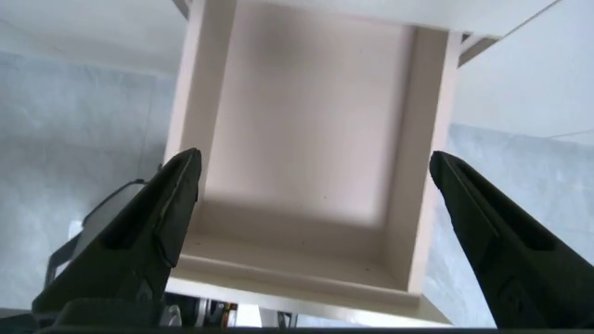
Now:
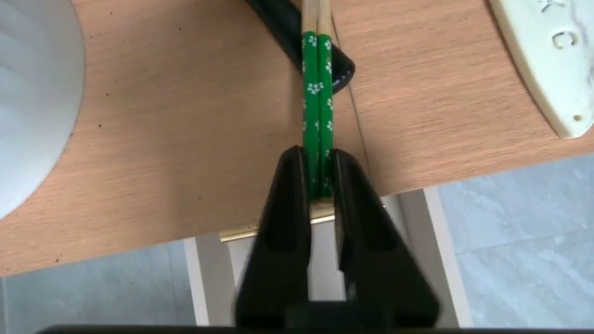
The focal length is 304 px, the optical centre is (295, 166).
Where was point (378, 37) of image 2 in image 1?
out of view
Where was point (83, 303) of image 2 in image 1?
[49, 120]
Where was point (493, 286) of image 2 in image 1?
[441, 239]
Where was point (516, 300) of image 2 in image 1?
[455, 257]
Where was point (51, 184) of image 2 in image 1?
out of view
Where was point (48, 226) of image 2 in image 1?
out of view
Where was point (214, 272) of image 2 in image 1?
[204, 77]
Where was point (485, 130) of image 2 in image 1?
out of view
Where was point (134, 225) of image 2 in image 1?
out of view
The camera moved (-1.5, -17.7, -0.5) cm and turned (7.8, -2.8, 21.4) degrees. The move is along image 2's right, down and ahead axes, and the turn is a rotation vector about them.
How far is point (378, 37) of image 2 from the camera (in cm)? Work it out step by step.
Match in image 1: out of view, so can't triangulate
Depth ≈ 15.2 cm
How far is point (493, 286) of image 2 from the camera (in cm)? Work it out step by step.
Match in image 1: (441, 239)
Lens distortion: small
Without the rotation = (441, 239) rotated by (-7.8, 2.8, -21.4) degrees = (490, 220)
Shift in y = 220 - 286 = -66 px
Pixels from centre = 220 - 166 = 54 px
Depth = (focal length · move down - pixels from centre · move ahead) / shift = (304 · (-17.7) - 54 · (-0.5)) / (-66) = (-5380.8 - (-27)) / (-66) = -5353.8 / (-66) = 81.1 cm
